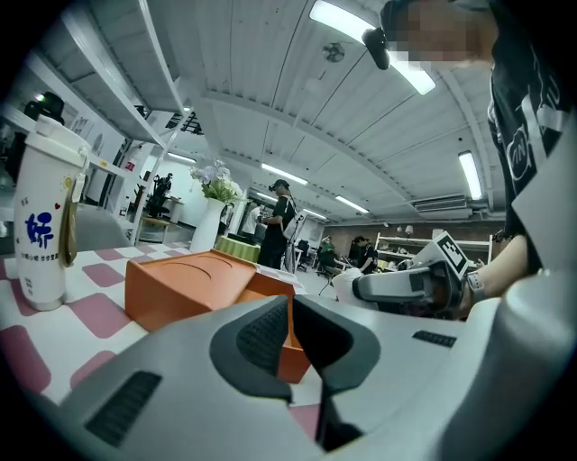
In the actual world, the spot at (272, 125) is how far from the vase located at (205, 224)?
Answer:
That's roughly 2.63 metres.
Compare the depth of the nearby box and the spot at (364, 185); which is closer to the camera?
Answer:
The nearby box is closer to the camera.
